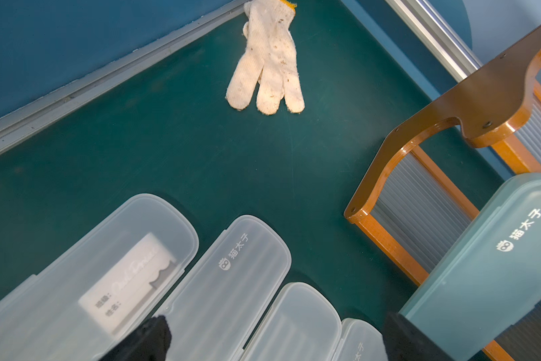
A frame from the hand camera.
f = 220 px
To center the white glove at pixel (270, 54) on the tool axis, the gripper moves 0.8 cm to the left and 10.6 cm up.
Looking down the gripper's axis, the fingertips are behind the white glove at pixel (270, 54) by 28.9 cm.
